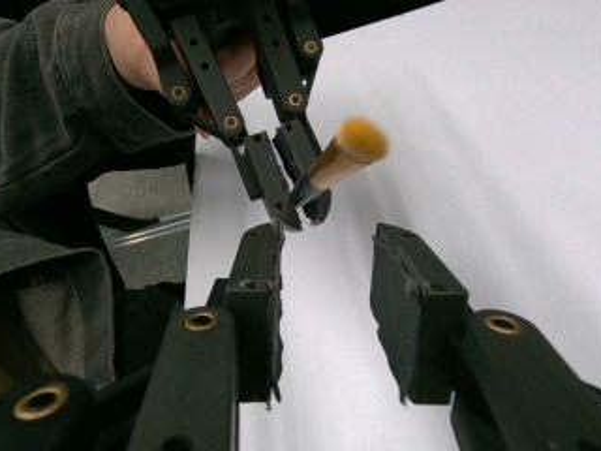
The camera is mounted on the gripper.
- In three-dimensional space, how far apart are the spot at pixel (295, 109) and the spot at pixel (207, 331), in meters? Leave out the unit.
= 0.118
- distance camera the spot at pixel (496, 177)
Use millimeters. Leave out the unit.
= 277
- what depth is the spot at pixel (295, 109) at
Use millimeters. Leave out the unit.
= 164
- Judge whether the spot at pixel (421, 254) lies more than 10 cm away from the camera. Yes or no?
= No.
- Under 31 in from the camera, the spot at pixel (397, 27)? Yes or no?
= Yes.
